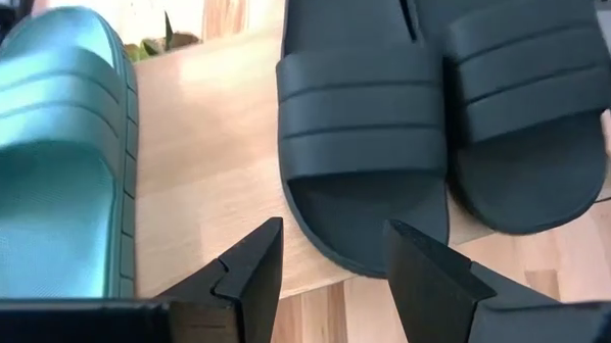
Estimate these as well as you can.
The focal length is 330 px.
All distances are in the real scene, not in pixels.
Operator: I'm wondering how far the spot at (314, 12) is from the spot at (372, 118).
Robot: 9.8 centimeters
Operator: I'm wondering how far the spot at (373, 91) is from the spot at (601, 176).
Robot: 13.9 centimeters
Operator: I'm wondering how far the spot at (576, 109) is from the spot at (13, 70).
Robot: 31.5 centimeters
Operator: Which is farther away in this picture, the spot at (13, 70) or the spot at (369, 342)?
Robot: The spot at (369, 342)
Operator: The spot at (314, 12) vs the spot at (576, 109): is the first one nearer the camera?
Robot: No
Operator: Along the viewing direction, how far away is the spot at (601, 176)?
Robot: 18.2 centimeters
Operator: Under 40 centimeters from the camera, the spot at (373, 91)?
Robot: Yes
